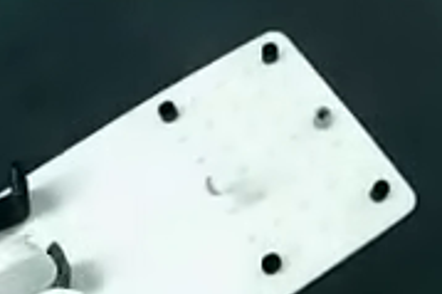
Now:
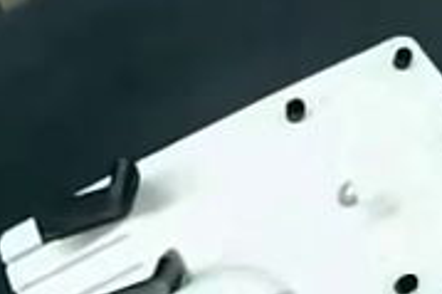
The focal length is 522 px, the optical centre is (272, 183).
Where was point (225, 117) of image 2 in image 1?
[109, 123]
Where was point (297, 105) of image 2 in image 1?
[168, 106]
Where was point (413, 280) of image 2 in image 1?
[277, 259]
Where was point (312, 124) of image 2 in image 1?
[184, 123]
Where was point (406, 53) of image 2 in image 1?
[272, 47]
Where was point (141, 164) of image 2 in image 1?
[33, 173]
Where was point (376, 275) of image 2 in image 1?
[245, 256]
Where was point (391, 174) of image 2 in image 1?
[259, 162]
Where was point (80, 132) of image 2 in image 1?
out of view
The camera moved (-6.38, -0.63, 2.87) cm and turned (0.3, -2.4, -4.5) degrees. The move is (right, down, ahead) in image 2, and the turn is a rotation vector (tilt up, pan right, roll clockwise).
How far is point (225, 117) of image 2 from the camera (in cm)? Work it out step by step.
Match in image 1: (109, 123)
Lens distortion: too large to triangulate
Depth ≈ 32.3 cm
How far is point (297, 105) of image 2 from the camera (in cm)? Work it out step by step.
Match in image 1: (168, 106)
Lens distortion: small
With the camera's turn undone = (168, 106) rotated by (-0.3, 2.4, 4.5) degrees = (197, 102)
Shift in x = 197 − 297 = -100 px
Pixels from centre = 197 − 272 = -75 px
Depth = (focal length × move right − pixels from centre × move ahead) / shift = (522 × (-6.38) − (-75) × 2.87) / (-100) = (-3330.36 − (-215.25)) / (-100) = -3115.11 / (-100) = 31.2 cm
